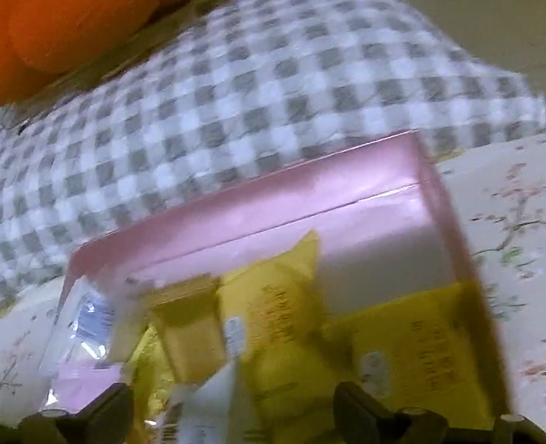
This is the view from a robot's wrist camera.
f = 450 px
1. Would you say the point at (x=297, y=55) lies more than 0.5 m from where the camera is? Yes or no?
No
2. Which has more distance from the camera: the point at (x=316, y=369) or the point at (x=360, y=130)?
Of the point at (x=360, y=130) and the point at (x=316, y=369), the one with the larger depth is the point at (x=360, y=130).
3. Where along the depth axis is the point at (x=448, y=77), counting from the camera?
The camera is separated from the point at (x=448, y=77) by 0.284 m.
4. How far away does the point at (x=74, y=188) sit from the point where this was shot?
Looking through the camera, the point at (x=74, y=188) is about 0.333 m away.
